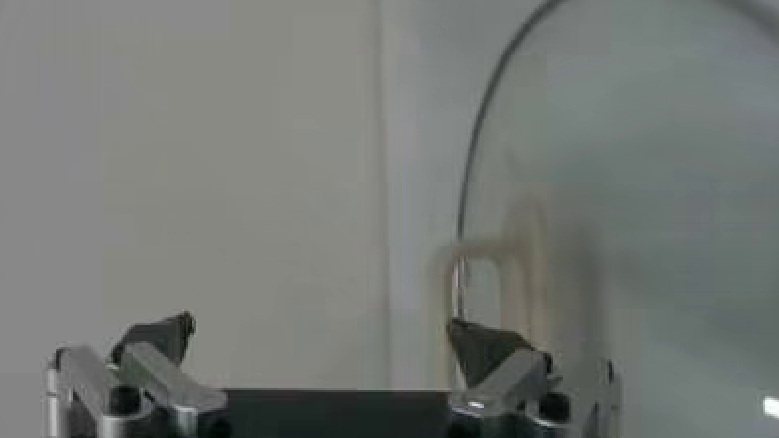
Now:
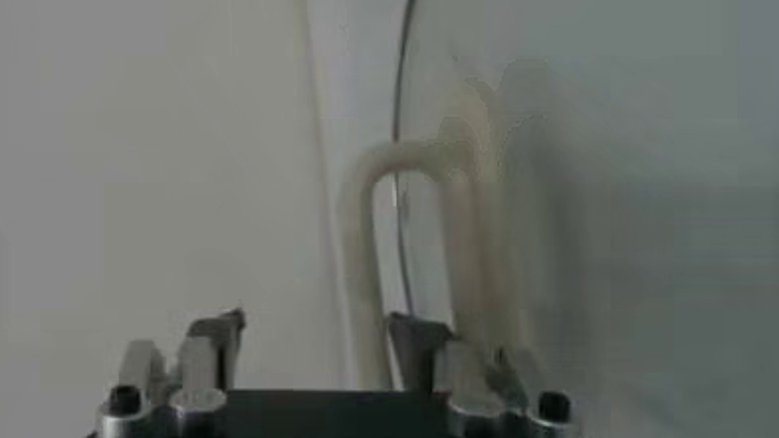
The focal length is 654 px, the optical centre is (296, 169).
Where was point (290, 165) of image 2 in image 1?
[360, 201]
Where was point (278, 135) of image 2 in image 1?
[351, 174]
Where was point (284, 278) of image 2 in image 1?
[348, 300]
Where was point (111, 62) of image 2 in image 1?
[213, 103]
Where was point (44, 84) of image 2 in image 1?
[155, 118]
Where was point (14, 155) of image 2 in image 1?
[126, 178]
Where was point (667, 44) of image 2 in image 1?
[671, 177]
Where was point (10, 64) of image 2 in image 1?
[128, 100]
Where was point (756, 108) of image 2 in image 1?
[723, 233]
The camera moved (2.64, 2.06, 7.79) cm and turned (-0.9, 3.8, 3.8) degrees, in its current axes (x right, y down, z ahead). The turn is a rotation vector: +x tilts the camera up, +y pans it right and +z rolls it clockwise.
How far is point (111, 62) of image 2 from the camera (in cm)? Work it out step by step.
Match in image 1: (213, 103)
Lens distortion: small
With the camera's turn undone = (213, 103) rotated by (0.9, -3.8, -3.8) degrees = (164, 99)
Parallax in x = 164 - 111 = 53 px
Pixels from centre = 164 - 296 = -132 px
Depth = (focal length * move right - pixels from centre * move ahead) / parallax = (654 * 2.64 - (-132) * 7.79) / 53 = (1726.56 - (-1028.28)) / 53 = 2754.84 / 53 = 52.0 cm
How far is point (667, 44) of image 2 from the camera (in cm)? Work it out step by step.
Match in image 1: (671, 177)
Lens distortion: small
With the camera's turn undone = (671, 177) rotated by (0.9, -3.8, -3.8) degrees = (615, 144)
Parallax in y = 144 - 44 = 100 px
Pixels from centre = 144 - 169 = -25 px
Depth = (focal length * move down - pixels from centre * move ahead) / parallax = (654 * 2.06 - (-25) * 7.79) / 100 = (1347.24 - (-194.75)) / 100 = 1541.99 / 100 = 15.4 cm
